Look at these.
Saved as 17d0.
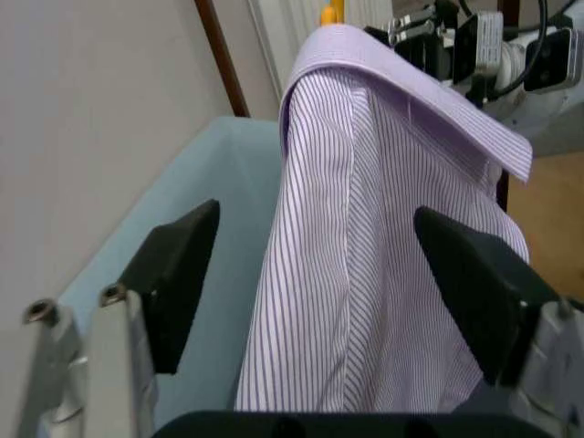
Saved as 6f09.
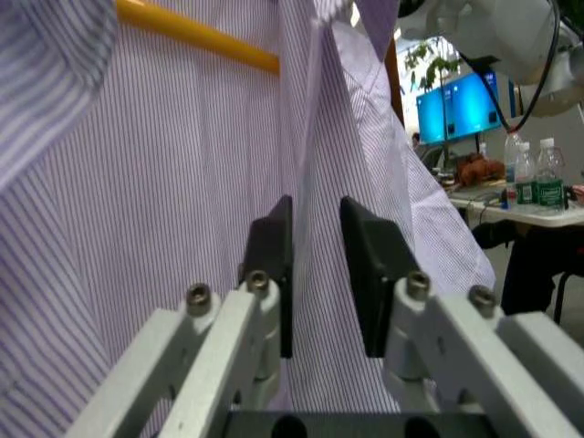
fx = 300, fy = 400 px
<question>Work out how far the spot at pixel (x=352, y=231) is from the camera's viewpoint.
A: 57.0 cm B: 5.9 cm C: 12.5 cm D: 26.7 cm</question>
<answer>C</answer>
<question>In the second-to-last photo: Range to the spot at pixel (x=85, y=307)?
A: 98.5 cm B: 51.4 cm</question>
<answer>B</answer>
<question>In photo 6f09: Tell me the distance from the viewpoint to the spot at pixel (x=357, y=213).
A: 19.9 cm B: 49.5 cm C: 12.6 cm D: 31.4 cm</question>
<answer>C</answer>
